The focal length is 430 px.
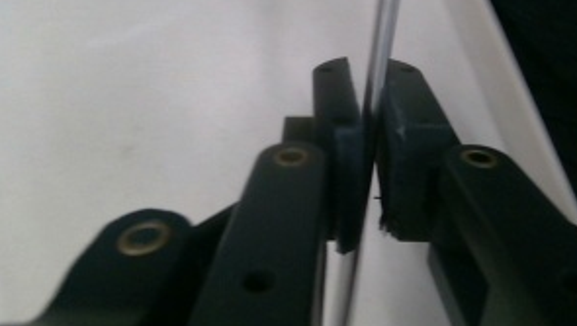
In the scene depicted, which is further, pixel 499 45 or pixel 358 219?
pixel 499 45

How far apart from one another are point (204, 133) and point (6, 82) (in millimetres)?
83

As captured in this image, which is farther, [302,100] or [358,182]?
[302,100]

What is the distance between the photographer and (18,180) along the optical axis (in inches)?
6.70

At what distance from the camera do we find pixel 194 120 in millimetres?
157

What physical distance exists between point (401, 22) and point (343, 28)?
0.021 meters

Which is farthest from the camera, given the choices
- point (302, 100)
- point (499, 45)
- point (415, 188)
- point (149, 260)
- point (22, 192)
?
point (22, 192)

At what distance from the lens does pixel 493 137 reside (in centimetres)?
13.4

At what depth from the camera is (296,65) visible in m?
0.150

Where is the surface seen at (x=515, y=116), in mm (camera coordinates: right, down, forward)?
(73, -15, 129)

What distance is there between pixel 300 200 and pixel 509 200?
0.112 feet

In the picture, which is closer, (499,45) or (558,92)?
(499,45)

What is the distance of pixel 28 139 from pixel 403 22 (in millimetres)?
146

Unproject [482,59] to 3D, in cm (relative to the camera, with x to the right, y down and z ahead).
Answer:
(6.4, -3.4, 13.3)

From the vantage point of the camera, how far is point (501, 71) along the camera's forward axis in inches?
5.09

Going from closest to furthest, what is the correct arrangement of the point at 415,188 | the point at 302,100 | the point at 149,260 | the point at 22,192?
the point at 149,260
the point at 415,188
the point at 302,100
the point at 22,192

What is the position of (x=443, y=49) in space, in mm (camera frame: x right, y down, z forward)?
(53, -39, 139)

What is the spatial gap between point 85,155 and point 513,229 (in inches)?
5.94

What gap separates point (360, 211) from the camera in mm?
92

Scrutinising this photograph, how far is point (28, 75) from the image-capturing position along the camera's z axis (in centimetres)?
17.2

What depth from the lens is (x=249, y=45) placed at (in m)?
0.154

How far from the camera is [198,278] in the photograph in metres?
0.069
